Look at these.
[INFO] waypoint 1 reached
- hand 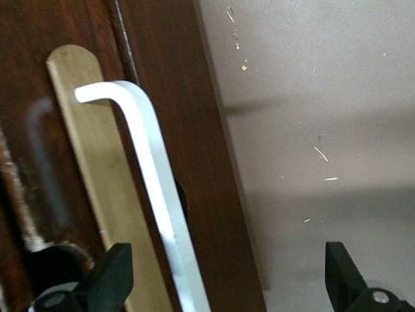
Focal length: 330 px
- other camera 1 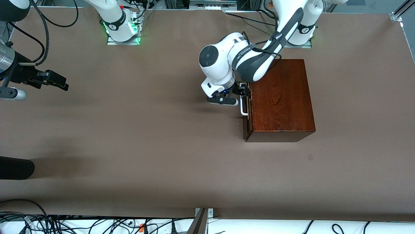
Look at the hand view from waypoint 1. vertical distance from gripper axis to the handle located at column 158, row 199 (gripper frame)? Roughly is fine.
Up: 1 inch
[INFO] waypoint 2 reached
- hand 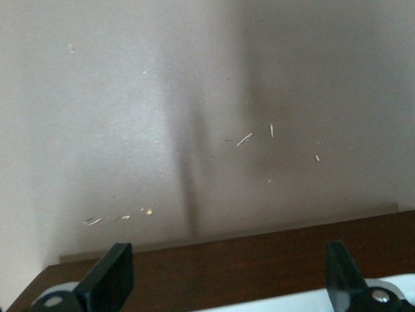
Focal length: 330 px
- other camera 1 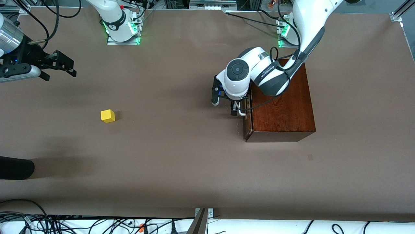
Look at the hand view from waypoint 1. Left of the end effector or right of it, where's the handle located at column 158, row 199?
Left
